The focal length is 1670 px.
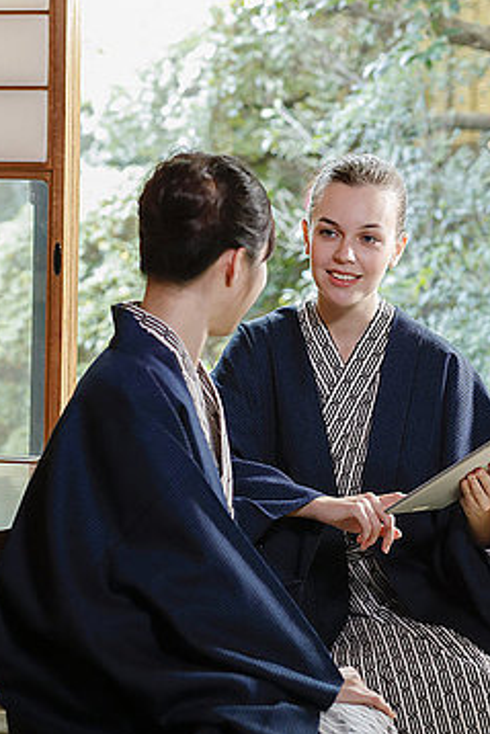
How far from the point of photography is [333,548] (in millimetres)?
3468

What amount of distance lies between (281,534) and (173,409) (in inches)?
27.6

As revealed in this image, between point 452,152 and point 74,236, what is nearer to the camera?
point 74,236

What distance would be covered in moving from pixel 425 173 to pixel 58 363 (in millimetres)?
2174

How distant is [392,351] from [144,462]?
1.00 m

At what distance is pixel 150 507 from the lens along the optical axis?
267cm

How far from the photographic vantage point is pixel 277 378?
3.54 meters

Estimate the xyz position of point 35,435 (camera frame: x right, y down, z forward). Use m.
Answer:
(-0.61, 0.20, 4.86)

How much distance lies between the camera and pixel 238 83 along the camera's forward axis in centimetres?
690

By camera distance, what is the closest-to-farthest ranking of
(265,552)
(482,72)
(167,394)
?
(167,394) → (265,552) → (482,72)

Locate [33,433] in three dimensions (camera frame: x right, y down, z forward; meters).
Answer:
(-0.61, 0.19, 4.87)

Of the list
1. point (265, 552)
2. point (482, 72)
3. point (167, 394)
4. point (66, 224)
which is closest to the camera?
point (167, 394)

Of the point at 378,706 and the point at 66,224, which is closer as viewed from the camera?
the point at 378,706

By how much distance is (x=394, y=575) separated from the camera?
3.43m

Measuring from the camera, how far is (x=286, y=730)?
2.65 metres

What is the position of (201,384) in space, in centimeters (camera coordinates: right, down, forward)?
(-8, 3, 296)

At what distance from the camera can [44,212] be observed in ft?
15.8

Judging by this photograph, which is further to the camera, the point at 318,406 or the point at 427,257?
the point at 427,257

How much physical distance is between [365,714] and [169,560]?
48 centimetres

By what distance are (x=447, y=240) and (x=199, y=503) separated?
150 inches

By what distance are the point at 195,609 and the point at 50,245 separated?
2278 mm

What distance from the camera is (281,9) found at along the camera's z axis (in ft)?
22.0

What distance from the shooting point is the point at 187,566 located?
2.66 m
